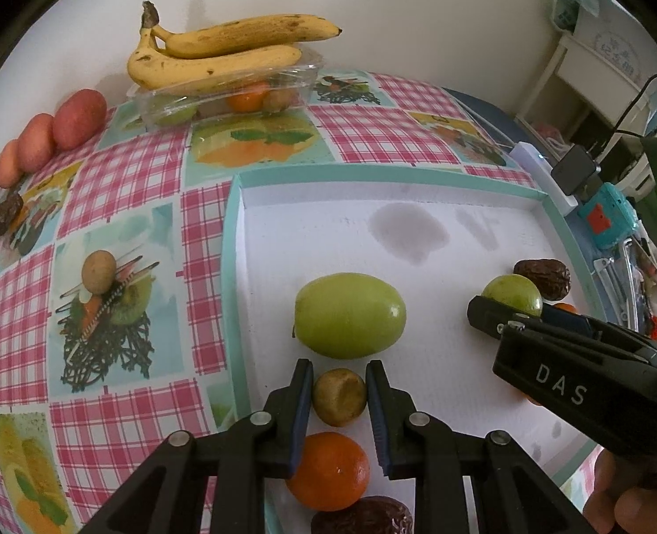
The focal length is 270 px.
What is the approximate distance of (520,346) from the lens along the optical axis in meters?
0.07

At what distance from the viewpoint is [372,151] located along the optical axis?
214 millimetres

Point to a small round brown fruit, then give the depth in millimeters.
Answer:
(339, 403), 98 millimeters

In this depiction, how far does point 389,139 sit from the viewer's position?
229 millimetres

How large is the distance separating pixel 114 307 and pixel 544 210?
1.235 feet

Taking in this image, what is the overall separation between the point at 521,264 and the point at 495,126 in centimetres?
32.6

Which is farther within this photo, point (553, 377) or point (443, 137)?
point (443, 137)

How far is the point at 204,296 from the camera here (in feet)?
0.46

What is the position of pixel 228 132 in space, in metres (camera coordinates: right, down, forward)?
(-0.089, -0.122, 0.211)

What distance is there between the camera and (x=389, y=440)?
6.3 cm

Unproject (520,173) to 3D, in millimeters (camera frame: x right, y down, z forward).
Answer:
(231, -122, 257)

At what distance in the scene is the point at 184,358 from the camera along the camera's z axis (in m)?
0.12

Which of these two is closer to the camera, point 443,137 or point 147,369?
point 147,369

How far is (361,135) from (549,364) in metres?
0.23

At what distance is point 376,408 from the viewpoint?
0.264 feet

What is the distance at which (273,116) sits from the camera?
23.3cm

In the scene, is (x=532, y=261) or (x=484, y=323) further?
(x=532, y=261)

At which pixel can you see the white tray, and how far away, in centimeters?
(485, 383), 13.4 centimeters

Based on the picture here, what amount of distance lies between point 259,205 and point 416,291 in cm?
11.2
